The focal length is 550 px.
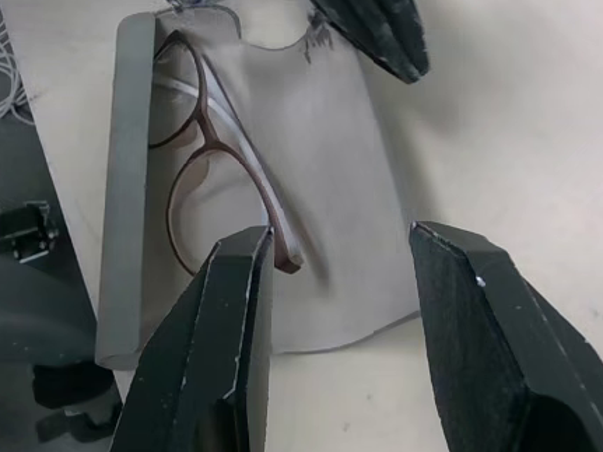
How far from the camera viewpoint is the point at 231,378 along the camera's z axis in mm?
63

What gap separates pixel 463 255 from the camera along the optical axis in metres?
0.08

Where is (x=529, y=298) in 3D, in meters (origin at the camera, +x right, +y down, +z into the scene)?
(0.030, 0.009, 0.073)

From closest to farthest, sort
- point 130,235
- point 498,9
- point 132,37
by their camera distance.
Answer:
point 130,235 → point 132,37 → point 498,9

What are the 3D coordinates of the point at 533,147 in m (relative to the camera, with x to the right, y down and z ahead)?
(0.096, -0.033, 0.230)

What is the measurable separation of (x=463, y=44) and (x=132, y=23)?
0.15 m

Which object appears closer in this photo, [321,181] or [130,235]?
[130,235]

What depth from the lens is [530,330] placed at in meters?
0.07

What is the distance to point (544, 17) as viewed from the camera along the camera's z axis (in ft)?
0.86

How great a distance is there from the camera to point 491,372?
0.07 metres

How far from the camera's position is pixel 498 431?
6.8 cm

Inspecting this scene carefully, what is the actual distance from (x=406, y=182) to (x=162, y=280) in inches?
3.94

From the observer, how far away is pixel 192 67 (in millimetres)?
228

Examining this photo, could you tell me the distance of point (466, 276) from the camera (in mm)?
78

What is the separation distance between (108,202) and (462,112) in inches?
5.84

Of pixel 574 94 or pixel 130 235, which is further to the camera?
pixel 574 94

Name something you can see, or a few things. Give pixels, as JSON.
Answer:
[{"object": "glasses", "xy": [217, 170]}]
